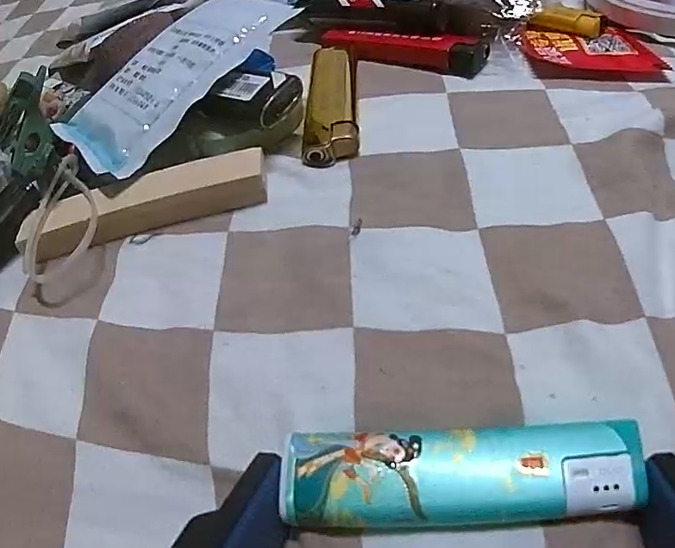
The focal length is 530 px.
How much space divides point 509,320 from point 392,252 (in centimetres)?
4.0

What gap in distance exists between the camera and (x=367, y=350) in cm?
13.3

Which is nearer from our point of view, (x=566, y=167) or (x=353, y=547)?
(x=353, y=547)

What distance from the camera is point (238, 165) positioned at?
0.575ft

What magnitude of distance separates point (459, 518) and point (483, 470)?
0.011 meters

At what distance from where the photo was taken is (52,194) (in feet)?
0.597

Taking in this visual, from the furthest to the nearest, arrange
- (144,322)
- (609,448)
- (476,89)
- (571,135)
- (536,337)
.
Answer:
(476,89)
(571,135)
(144,322)
(536,337)
(609,448)

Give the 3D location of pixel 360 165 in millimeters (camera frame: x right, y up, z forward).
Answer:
(7, 38, 182)

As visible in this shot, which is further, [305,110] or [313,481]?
[305,110]

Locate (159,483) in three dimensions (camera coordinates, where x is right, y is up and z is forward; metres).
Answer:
(-0.045, -0.048, 0.117)

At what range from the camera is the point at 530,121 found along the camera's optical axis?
7.22 inches

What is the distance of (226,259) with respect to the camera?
162 mm

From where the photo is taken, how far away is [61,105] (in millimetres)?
215

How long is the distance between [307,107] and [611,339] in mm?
145

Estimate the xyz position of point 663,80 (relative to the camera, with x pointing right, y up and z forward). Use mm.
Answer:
(140, 92, 194)

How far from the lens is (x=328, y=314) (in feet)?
0.467

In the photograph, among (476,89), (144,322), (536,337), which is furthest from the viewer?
(476,89)

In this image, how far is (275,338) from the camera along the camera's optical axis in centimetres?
14.0

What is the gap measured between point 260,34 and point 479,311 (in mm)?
136

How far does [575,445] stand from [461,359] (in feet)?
0.120

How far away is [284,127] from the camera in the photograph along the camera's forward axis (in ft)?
0.629

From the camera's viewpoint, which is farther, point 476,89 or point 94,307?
point 476,89
